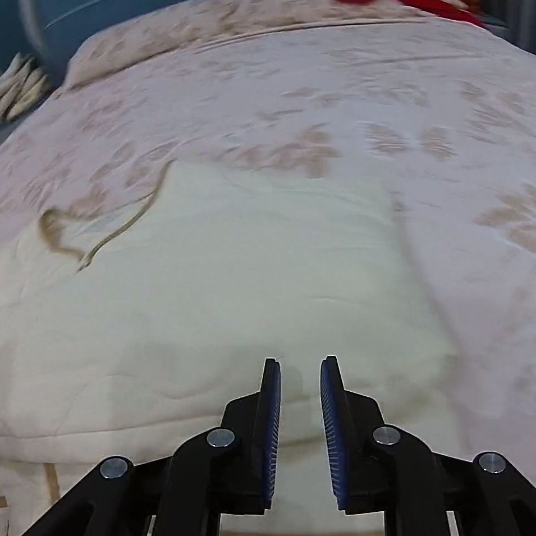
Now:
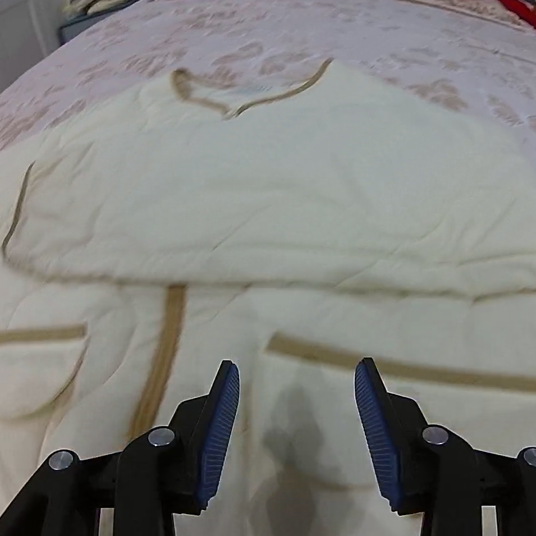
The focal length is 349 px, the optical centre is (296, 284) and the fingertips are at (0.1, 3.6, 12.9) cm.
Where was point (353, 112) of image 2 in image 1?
[183, 231]
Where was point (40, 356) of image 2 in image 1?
out of view
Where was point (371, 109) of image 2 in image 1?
[201, 220]
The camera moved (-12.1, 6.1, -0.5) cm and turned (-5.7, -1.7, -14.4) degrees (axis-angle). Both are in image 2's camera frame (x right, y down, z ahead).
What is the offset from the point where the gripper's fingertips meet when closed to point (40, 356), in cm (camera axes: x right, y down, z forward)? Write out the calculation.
In image 1: out of view, so can't triangulate
Depth by eye ≈ 16.2 cm
Right of the camera ≈ -15.2 cm
Down from the camera ≈ 4.2 cm
Offset = (right, down, depth) - fingertips = (-15.2, 4.2, 16.2) - (0.1, 3.6, 12.9) = (-15.3, 0.6, 3.3) cm
Would the fingertips close on that exact spot? no
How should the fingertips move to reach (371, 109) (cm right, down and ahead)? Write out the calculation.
In image 1: (201, 220)
Lens distortion: too large to triangulate
Depth by eye ≈ 28.9 cm
Right of the camera ≈ 7.0 cm
Down from the camera ≈ -16.2 cm
Offset = (right, down, depth) - fingertips = (7.0, -16.2, 28.9) - (0.1, 3.6, 12.9) = (6.9, -19.8, 16.0) cm
Would the fingertips close on that exact spot? no
